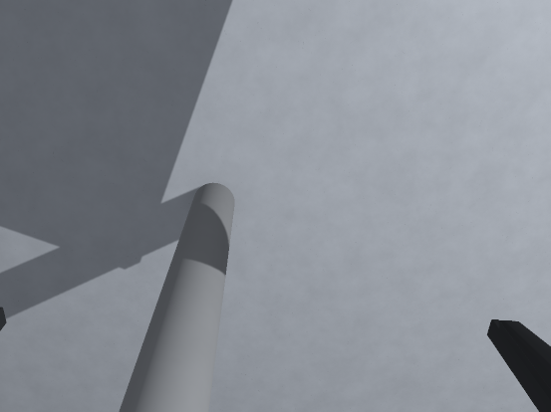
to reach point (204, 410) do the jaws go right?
No.
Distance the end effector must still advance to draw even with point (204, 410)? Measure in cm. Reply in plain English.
26.7 cm from the fingertips.
